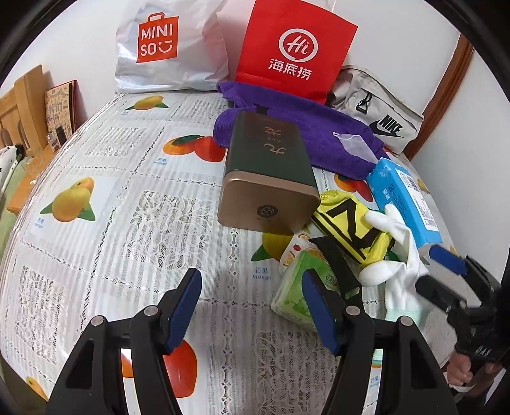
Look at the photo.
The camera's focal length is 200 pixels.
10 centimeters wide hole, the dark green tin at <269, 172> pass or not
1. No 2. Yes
2. Yes

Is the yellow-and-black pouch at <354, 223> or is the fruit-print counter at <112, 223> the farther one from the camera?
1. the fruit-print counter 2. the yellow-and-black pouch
2. the yellow-and-black pouch

